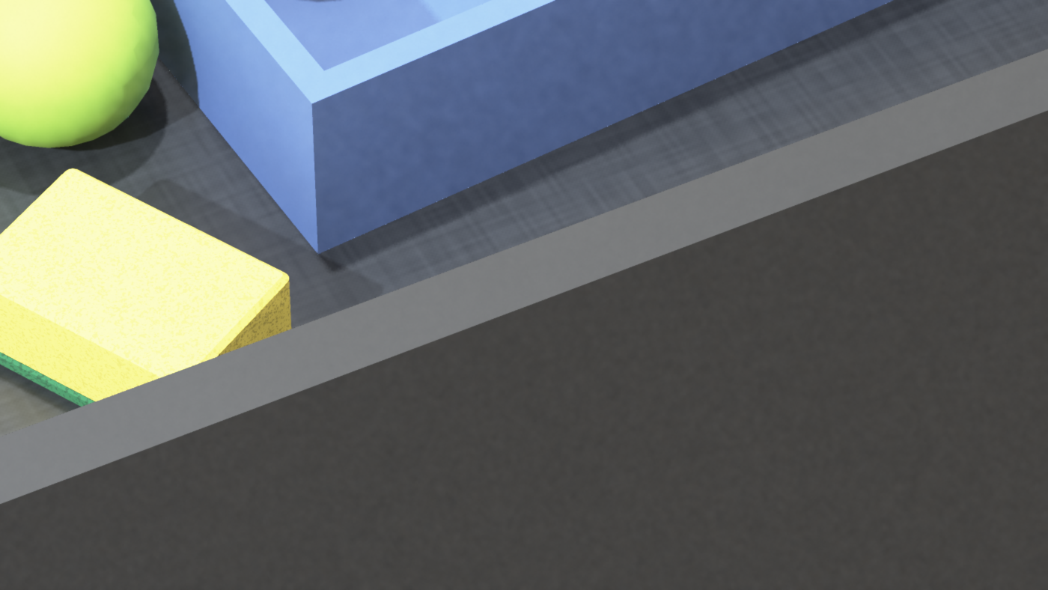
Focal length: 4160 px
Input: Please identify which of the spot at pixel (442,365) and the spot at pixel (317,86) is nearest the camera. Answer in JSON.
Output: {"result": "spot at pixel (442,365)"}
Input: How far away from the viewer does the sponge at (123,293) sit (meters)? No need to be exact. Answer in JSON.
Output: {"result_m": 1.4}
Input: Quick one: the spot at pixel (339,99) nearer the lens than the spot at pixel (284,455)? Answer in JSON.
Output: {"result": false}
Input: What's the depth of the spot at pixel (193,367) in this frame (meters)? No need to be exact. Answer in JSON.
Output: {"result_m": 1.0}
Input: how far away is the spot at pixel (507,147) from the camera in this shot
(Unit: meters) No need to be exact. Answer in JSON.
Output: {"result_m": 1.5}
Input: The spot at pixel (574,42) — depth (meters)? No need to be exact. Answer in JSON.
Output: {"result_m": 1.5}
